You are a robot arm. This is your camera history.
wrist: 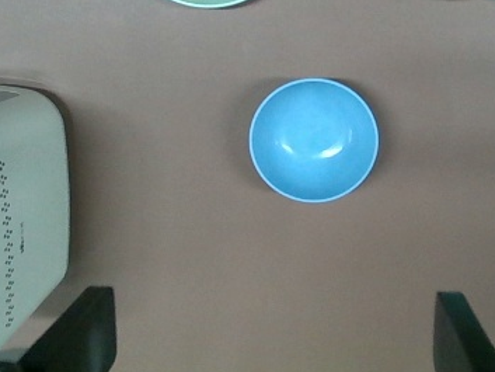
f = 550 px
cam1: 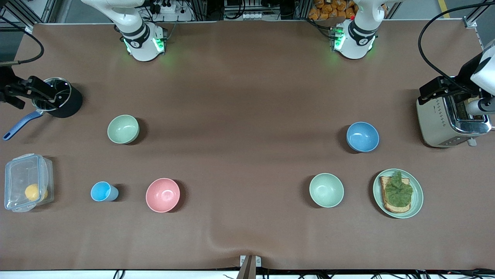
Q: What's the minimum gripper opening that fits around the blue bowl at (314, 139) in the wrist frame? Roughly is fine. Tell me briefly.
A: 0.14 m or so.
